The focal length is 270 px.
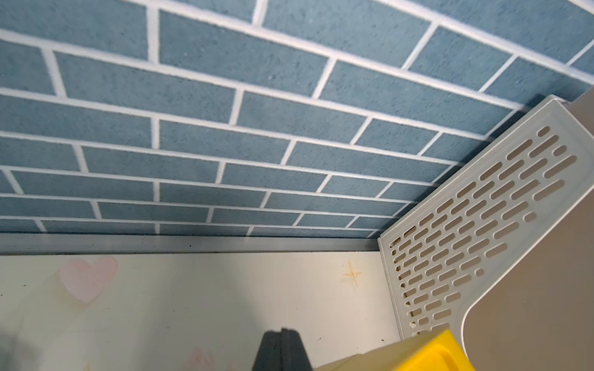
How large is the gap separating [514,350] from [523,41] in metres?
0.272

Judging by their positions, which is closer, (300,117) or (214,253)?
(300,117)

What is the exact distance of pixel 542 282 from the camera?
0.274 metres

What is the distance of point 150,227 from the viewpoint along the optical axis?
1.113 feet

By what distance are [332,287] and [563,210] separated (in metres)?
0.250

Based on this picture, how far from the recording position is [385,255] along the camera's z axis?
1.456ft

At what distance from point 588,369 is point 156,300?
15.62 inches

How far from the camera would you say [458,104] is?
0.272m

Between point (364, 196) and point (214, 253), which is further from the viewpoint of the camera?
point (364, 196)

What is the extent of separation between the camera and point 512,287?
295 mm

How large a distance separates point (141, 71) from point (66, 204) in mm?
190

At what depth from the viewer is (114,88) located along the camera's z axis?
0.626 feet

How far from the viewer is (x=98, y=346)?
0.811ft

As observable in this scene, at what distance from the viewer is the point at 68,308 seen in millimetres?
257

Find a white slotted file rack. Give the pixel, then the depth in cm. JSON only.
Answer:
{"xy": [489, 215], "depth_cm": 31.2}

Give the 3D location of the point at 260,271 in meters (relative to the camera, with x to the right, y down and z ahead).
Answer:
(-0.048, 0.104, 0.349)

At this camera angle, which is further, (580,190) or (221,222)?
(221,222)

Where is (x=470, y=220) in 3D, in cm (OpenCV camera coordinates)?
(20.0, 3.8, 33.0)
